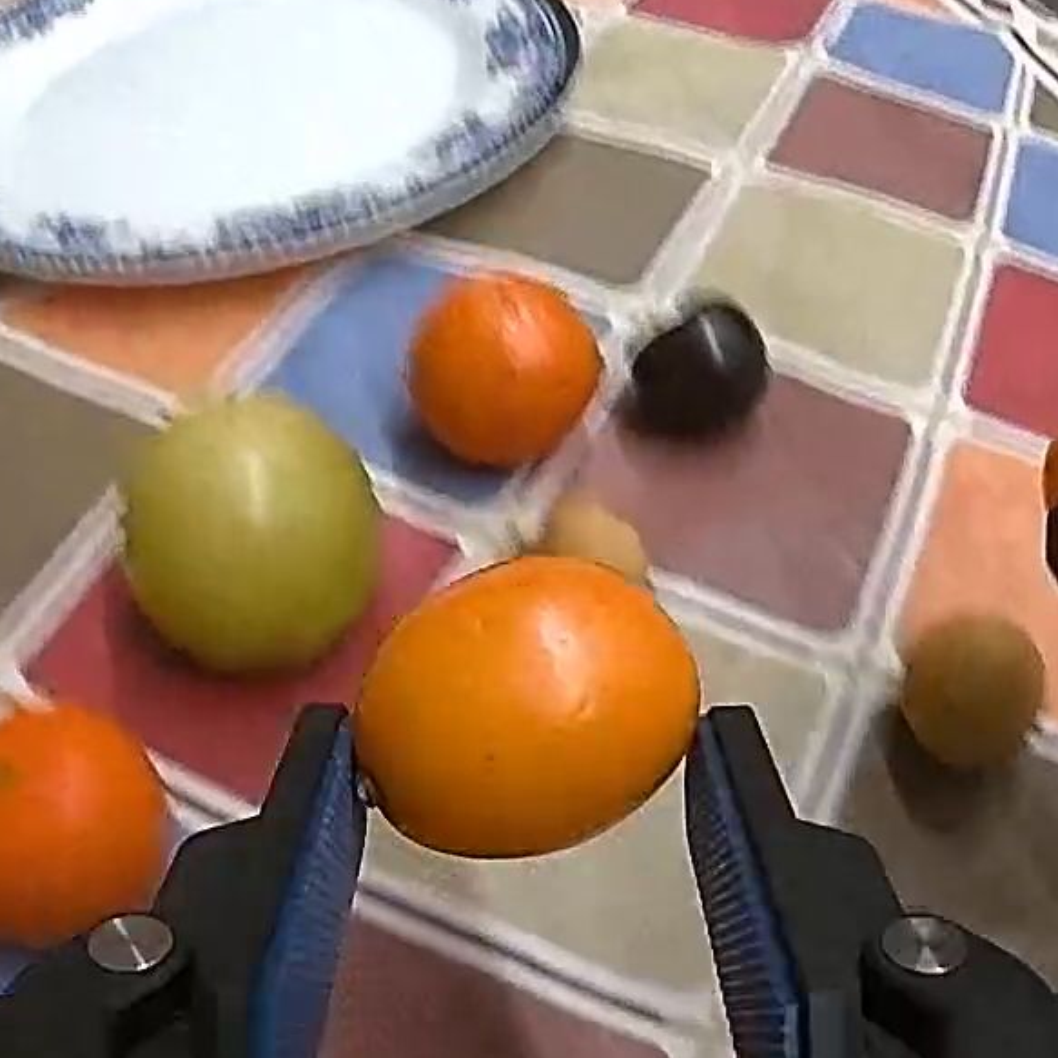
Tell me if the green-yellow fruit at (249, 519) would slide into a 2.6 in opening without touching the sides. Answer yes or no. yes
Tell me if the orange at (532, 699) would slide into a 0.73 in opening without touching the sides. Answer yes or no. no
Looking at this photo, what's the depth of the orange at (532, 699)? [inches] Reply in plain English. About 4 in.
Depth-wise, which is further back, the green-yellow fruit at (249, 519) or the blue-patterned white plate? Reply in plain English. The blue-patterned white plate is deeper.
